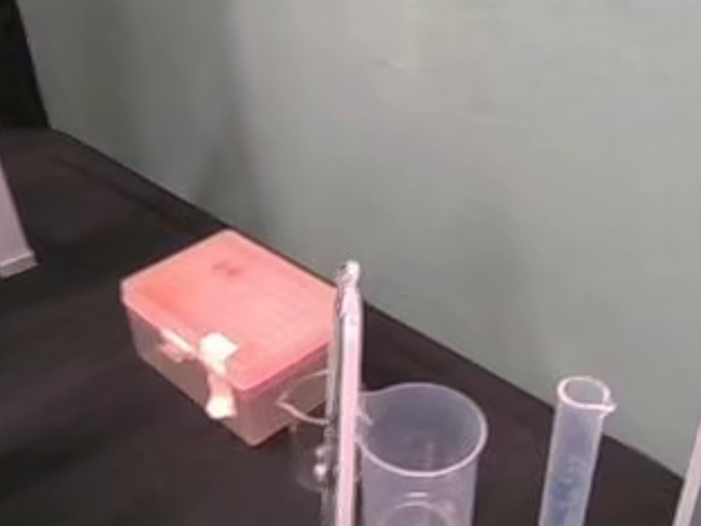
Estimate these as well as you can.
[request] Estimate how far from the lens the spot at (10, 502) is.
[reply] Approximately 44.1 centimetres
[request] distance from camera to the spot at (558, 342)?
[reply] Approximately 85.0 centimetres
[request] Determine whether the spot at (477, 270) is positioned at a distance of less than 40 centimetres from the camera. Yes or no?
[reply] No
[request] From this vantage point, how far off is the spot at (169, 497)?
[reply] Approximately 44.2 centimetres
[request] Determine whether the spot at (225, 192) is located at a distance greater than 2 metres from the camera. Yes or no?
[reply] No
